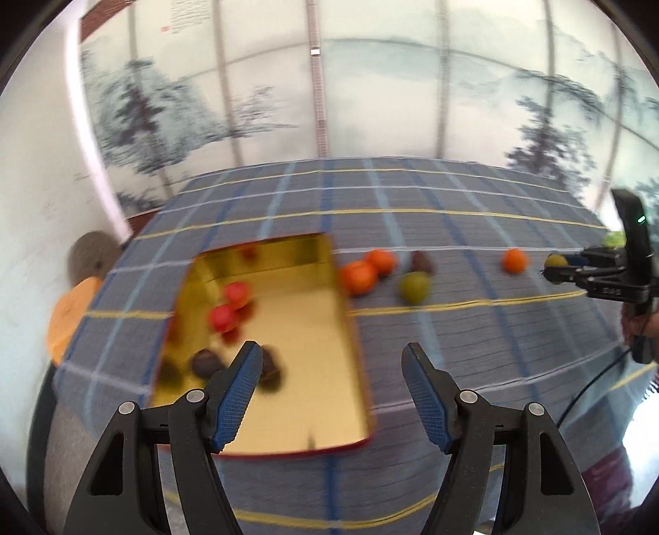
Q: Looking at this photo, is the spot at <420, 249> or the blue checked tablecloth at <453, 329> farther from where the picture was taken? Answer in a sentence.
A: Of the spot at <420, 249> and the blue checked tablecloth at <453, 329>, the camera is farther from the spot at <420, 249>.
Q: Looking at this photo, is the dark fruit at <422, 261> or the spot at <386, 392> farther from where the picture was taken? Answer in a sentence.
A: Of the dark fruit at <422, 261> and the spot at <386, 392>, the camera is farther from the dark fruit at <422, 261>.
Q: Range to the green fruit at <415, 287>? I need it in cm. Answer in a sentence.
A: From the lens, the green fruit at <415, 287> is about 25.8 centimeters away.
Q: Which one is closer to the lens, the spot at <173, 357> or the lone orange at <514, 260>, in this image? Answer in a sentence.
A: Between the spot at <173, 357> and the lone orange at <514, 260>, the one closer to the camera is the spot at <173, 357>.
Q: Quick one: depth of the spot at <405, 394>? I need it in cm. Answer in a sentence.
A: The range from the camera to the spot at <405, 394> is 20.3 centimeters.
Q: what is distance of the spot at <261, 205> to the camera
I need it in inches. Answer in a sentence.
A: Relative to the camera, the spot at <261, 205> sits at a depth of 18.8 inches.
